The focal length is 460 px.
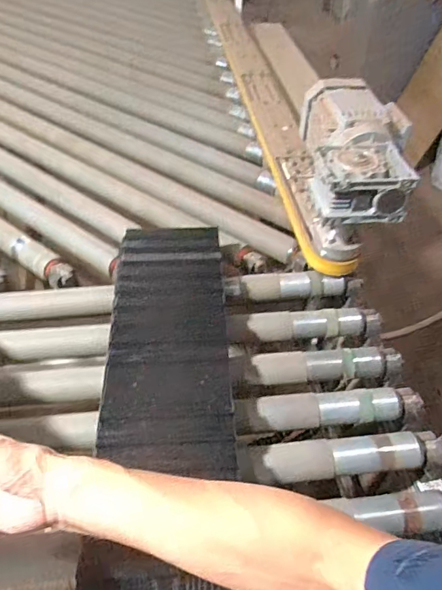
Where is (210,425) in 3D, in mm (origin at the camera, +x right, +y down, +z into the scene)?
(-14, 168, 587)

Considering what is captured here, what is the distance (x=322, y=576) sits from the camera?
1.134 feet

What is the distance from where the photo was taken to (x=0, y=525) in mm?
395

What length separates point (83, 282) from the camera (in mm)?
895

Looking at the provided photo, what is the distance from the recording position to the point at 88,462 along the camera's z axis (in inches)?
15.53

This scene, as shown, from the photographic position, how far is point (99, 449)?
1.852 feet

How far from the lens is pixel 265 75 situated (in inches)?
57.68

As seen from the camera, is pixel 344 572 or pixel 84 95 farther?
pixel 84 95

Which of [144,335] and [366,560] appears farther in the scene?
[144,335]

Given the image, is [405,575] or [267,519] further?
[267,519]

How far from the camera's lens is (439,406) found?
2040mm

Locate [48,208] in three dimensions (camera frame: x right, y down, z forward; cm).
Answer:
(-38.9, -19.5, 103.1)

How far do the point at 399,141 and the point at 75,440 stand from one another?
0.726 m

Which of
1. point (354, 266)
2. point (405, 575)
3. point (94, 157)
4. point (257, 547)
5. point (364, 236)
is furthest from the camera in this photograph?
point (364, 236)

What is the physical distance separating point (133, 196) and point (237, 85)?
0.644 meters

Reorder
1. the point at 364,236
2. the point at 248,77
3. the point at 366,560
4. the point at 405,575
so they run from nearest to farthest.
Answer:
the point at 405,575 → the point at 366,560 → the point at 248,77 → the point at 364,236

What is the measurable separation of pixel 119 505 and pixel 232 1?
2.316 metres

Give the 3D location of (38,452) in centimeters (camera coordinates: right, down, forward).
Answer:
(-15.5, 13.4, 38.9)

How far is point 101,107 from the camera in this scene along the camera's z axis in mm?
1422

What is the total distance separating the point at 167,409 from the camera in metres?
0.607

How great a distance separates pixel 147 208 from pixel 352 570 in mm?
873

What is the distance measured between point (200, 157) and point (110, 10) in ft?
4.960

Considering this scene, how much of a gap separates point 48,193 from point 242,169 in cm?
48.1
